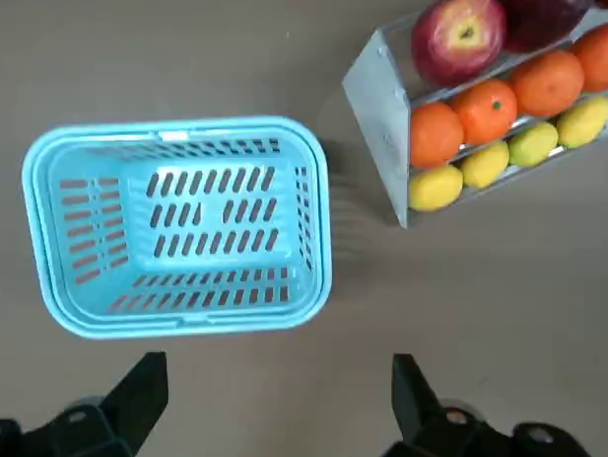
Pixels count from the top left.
How far into the scene is the point at (x=0, y=279), counting from the camera? (in cm) Format: JSON
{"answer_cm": 59.2}

What distance is the point at (x=582, y=399) from the camera at? (in cm) Format: JSON
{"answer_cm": 66.7}

Relative to the camera, is the point at (x=72, y=132) farther off than the point at (x=372, y=364)? Format: JSON
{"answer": false}

So which is further, the point at (x=521, y=85) or the point at (x=566, y=404)? Format: JSON
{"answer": "point at (x=566, y=404)"}

For this image, determine the depth of the point at (x=392, y=287). (in cm) Format: JSON
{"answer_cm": 62.1}

